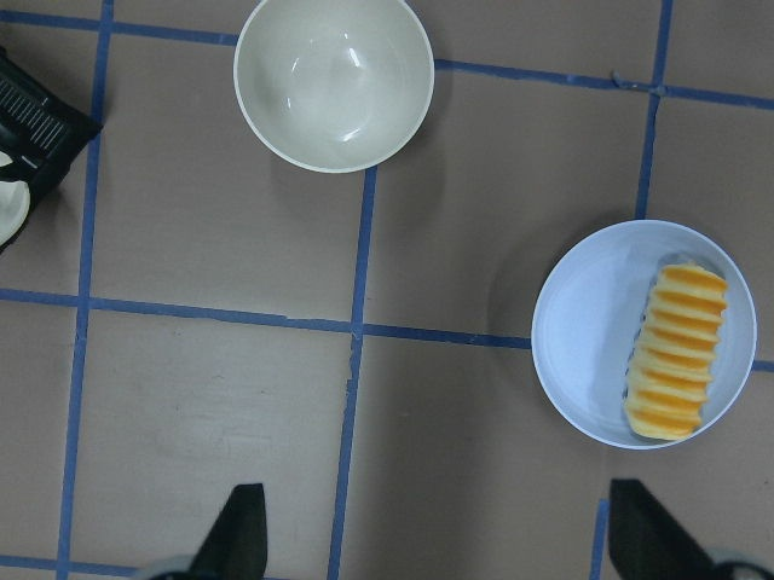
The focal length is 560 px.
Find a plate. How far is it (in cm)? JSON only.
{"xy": [589, 308], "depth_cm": 50.2}
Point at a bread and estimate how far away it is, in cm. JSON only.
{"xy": [668, 375], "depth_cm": 46.5}
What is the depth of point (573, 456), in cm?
51.2
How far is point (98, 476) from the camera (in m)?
0.50
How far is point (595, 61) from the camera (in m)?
0.49
